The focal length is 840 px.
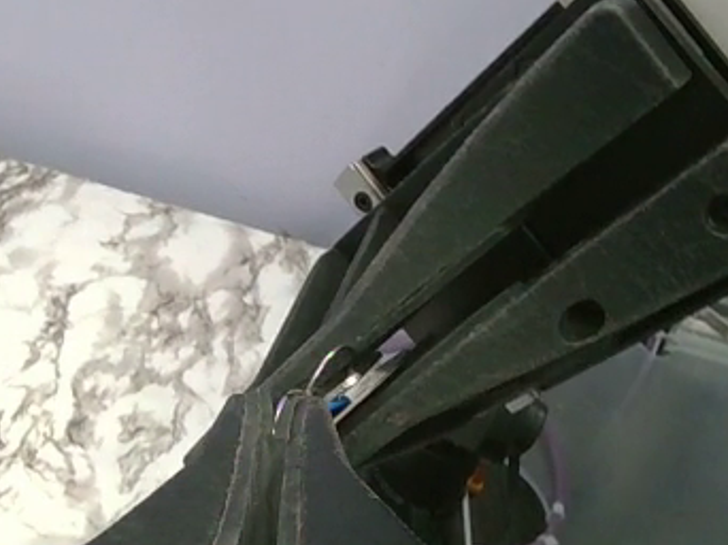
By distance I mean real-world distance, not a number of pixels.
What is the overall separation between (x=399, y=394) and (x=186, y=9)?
61.6 centimetres

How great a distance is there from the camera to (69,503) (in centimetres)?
48.9

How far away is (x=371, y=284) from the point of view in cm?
16.6

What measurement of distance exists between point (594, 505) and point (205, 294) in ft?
1.143

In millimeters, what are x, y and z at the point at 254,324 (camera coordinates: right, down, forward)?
(-90, 43, 677)

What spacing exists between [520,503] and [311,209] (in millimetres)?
345

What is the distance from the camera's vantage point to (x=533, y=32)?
187 mm

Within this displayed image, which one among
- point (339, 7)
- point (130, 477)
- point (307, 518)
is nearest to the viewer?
point (307, 518)

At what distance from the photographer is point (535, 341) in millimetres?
167

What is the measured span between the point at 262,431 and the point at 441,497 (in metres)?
0.470

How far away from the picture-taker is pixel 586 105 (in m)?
0.160

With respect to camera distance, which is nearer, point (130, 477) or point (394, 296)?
point (394, 296)

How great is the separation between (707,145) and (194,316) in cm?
53.9

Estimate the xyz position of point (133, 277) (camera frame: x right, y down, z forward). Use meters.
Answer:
(-0.190, 0.005, 0.675)

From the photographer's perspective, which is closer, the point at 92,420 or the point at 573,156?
the point at 573,156

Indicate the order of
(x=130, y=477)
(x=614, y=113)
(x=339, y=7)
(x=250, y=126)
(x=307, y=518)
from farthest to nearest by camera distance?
(x=250, y=126) > (x=339, y=7) > (x=130, y=477) > (x=614, y=113) > (x=307, y=518)

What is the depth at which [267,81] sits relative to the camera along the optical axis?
74.0 centimetres

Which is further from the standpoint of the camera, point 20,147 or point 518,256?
point 20,147

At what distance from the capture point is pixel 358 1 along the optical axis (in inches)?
27.52

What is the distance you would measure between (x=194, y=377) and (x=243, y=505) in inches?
20.90

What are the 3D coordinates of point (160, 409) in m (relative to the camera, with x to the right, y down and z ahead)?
(-0.142, 0.096, 0.572)

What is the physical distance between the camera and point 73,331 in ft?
1.983

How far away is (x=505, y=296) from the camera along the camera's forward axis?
167mm
